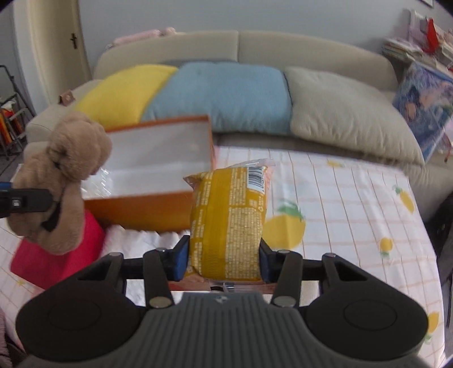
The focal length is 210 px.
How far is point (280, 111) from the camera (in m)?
0.50
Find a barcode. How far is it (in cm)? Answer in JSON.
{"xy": [255, 174], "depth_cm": 14.5}
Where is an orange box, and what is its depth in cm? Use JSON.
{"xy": [155, 146], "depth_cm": 42.8}
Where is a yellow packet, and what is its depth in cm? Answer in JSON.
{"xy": [230, 198], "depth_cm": 13.8}
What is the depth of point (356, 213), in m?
0.35
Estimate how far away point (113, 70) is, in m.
1.06
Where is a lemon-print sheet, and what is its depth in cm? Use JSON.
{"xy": [356, 210], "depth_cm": 35.7}
